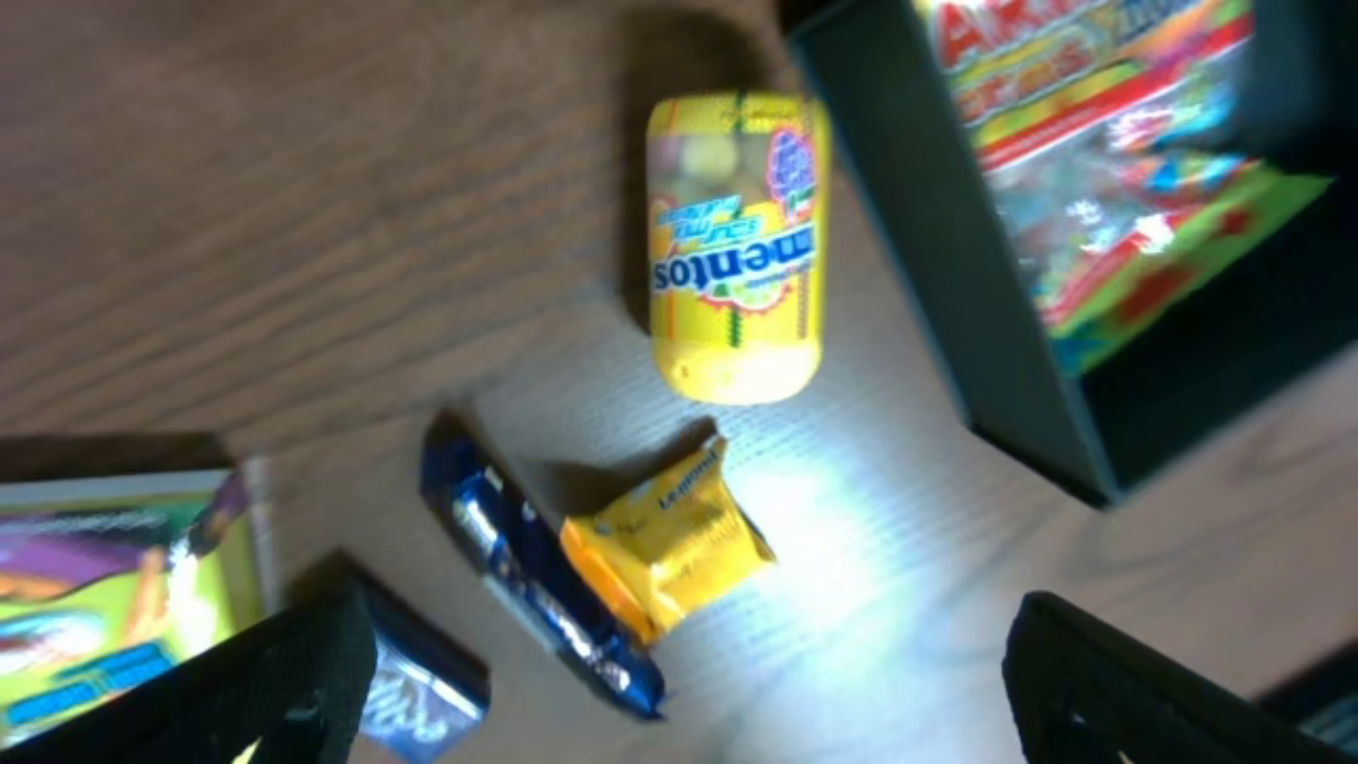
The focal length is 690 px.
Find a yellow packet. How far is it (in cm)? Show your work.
Position in the image: (663, 552)
Edges: (594, 591), (740, 508)
Span in the image = √((740 - 594)² + (591 - 508)²) = 168 px
Actual span ≈ 6.2 cm
Depth = focal length · actual span / span in the image = 690 · 6.2 / 168 = 25.5 cm
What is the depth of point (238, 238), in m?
0.23
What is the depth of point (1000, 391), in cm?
25.5
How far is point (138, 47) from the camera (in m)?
0.21
